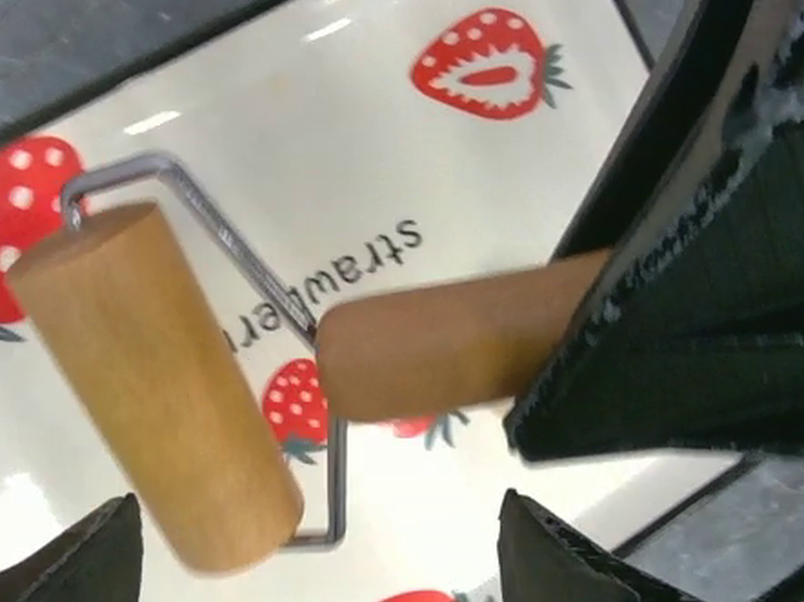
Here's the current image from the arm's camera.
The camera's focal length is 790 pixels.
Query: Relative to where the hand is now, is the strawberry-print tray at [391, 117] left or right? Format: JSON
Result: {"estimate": "right"}
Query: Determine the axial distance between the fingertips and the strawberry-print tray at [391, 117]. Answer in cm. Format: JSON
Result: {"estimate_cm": 21.8}
